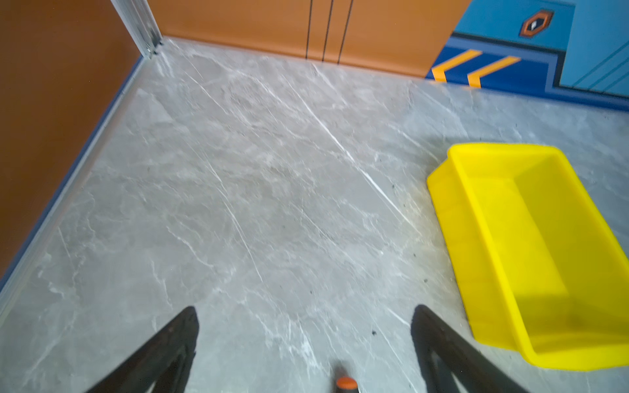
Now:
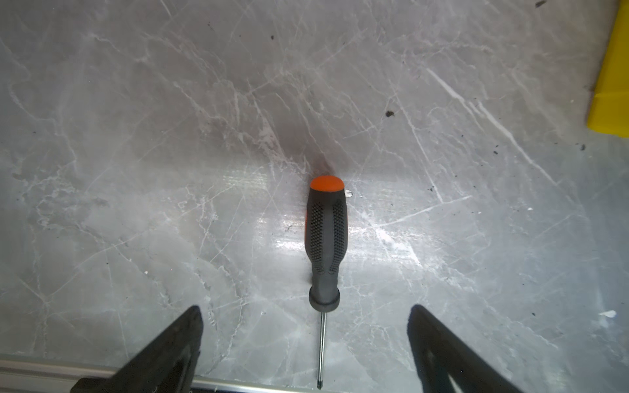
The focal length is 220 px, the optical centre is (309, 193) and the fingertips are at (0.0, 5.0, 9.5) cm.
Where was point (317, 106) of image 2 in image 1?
[335, 329]
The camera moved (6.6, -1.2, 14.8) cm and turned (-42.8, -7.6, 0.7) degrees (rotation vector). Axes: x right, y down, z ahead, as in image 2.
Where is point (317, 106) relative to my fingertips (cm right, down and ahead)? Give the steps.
In image 1: (335, 329)
Lens distortion: small
Without the rotation = (335, 329) rotated by (42.8, 7.6, -0.7) degrees = (361, 150)
Shift in x = 361 - 317 = 44 px
Pixels from centre = 361 - 309 = 52 px
Depth = (focal length * move right - pixels from centre * move ahead) / shift = (220 * 6.6 - 52 * 14.8) / 44 = (1452 - 769.6) / 44 = 682.4 / 44 = 15.5 cm
Right of the camera ~ 0.6 cm
Down from the camera ~ -5.7 cm
From the fingertips = (right, down, depth) - fingertips = (0.6, -5.7, 15.5) - (0.0, 5.0, 9.5) = (0.6, -10.7, 6.0) cm
Would the fingertips close on that exact spot? no
